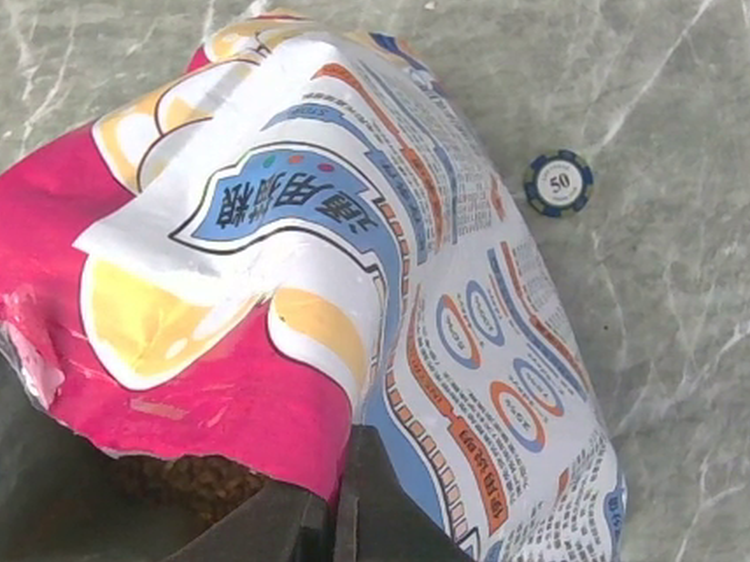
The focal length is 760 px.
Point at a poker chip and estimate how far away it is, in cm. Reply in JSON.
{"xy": [558, 177], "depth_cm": 44.9}
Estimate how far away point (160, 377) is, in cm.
14.7
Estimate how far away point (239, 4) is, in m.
0.448
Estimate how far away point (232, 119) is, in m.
0.198
